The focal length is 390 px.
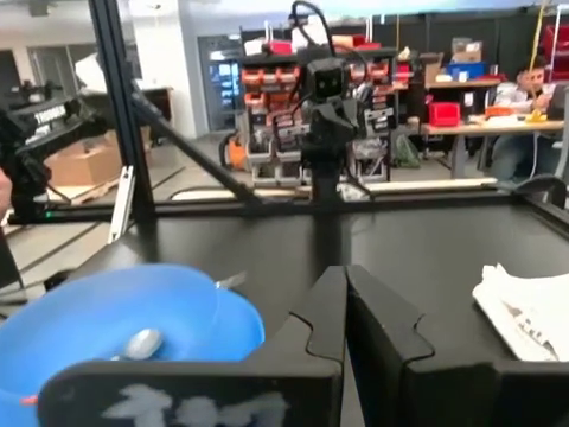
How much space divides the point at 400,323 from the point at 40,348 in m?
0.363

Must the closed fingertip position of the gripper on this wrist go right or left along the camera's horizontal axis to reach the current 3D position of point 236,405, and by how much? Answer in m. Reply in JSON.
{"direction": "left", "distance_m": 0.021}

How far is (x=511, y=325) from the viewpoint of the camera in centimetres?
33.7

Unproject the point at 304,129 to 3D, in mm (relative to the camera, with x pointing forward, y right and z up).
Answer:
(547, 29, 119)

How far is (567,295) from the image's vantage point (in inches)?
14.01

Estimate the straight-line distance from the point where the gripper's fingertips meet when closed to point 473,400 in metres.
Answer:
0.071

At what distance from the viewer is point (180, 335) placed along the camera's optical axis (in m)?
0.376

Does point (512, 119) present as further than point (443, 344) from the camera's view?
Yes

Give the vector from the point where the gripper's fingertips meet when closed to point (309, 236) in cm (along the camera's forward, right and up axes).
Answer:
(50.7, 2.5, -1.8)

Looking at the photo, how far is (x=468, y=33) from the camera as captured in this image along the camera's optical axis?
398.8 cm

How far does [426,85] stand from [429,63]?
30.0cm

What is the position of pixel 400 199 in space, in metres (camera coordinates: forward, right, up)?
(0.720, 0.221, 0.026)

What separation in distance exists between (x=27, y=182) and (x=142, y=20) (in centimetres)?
506.4

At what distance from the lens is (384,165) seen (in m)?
2.274

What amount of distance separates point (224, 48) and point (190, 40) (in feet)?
1.500

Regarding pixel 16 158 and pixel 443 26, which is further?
pixel 443 26

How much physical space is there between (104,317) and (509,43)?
15.751 ft

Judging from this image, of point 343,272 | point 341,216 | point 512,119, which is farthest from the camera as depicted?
point 512,119

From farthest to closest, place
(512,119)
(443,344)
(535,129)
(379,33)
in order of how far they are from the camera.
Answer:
(379,33)
(512,119)
(535,129)
(443,344)

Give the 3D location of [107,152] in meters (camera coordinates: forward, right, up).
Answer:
(3.733, -1.680, 0.580)

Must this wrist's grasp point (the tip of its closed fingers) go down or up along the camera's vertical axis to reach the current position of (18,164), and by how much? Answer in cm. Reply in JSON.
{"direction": "up", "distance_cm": 10.9}

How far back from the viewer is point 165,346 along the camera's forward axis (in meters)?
0.371

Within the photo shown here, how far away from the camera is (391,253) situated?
53.8 centimetres

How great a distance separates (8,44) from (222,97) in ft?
8.112

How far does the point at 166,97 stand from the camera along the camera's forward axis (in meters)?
5.154

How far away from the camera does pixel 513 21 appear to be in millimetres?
3881

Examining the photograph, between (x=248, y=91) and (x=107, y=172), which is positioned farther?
(x=107, y=172)
